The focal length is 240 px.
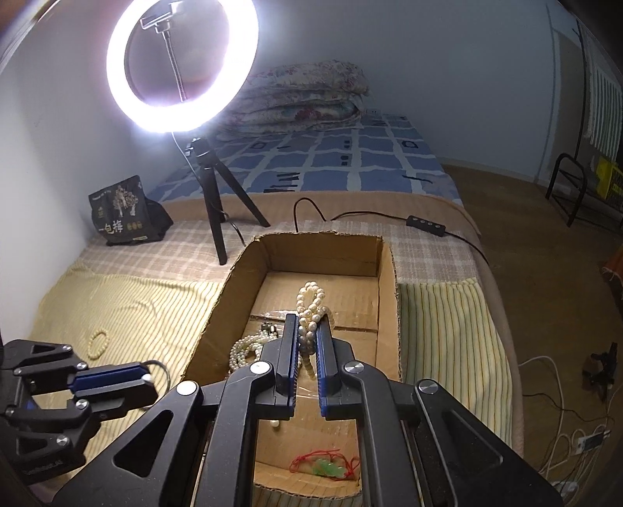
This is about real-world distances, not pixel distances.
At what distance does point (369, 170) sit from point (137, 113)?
545 mm

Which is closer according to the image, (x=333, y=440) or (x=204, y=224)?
(x=333, y=440)

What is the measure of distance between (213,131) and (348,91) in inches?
26.07

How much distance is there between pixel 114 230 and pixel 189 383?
1.894ft

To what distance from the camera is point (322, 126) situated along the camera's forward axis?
927 millimetres

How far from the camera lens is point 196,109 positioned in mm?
254

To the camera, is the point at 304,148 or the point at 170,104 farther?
the point at 304,148

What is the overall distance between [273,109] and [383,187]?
2.301 ft

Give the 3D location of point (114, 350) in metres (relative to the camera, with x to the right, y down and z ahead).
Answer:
(-0.294, 0.139, 0.260)

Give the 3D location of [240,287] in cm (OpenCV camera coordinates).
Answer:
(-7.6, 3.3, 27.1)

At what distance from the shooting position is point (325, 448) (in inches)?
6.41

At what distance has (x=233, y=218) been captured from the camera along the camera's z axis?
1.525 feet

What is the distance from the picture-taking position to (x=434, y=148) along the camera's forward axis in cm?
127.1

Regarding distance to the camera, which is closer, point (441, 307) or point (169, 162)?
point (441, 307)

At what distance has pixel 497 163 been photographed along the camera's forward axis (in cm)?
117.5

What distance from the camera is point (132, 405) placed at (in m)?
0.086

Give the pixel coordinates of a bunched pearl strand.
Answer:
(311, 307)

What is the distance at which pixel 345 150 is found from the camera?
2.364ft
